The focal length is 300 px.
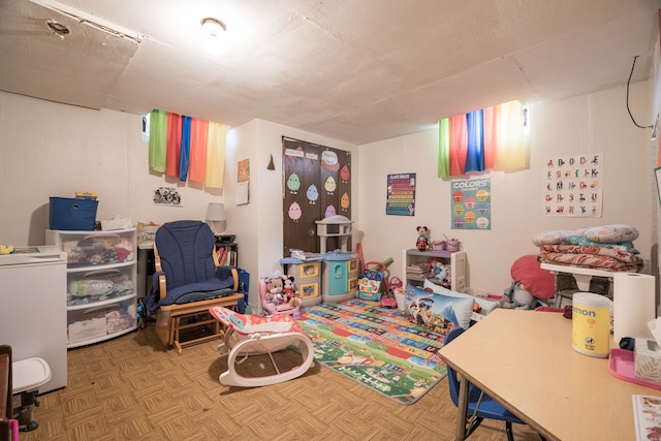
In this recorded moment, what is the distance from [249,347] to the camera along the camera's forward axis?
7.91ft

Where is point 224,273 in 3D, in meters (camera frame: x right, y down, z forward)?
(-1.11, 0.55, 3.15)

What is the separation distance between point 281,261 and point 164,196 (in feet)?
5.38

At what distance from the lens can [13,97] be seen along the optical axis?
9.13 feet

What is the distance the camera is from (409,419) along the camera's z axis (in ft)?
5.78

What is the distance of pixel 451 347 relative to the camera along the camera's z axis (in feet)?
3.83

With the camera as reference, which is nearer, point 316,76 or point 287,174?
point 316,76

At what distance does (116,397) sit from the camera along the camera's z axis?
78.4 inches

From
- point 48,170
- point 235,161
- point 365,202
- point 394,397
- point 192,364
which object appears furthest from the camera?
point 365,202

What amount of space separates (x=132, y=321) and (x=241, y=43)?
286 centimetres

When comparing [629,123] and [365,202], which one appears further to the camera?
[365,202]

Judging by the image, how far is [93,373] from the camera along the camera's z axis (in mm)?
2291

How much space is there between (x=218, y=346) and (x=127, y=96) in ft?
8.37

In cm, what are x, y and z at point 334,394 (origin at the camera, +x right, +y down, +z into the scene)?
(2, 117, 203)

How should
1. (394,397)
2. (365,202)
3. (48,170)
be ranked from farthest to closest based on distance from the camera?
(365,202) → (48,170) → (394,397)

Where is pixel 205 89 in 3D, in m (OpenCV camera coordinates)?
(-1.18, -1.23, 2.83)

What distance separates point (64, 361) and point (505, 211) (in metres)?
4.23

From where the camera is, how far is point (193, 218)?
3938mm

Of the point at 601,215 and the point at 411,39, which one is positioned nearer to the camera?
the point at 411,39

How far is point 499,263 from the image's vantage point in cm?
351

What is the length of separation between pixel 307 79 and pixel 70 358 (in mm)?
3113

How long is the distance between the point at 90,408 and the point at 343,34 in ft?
9.42

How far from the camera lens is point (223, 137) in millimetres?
3975
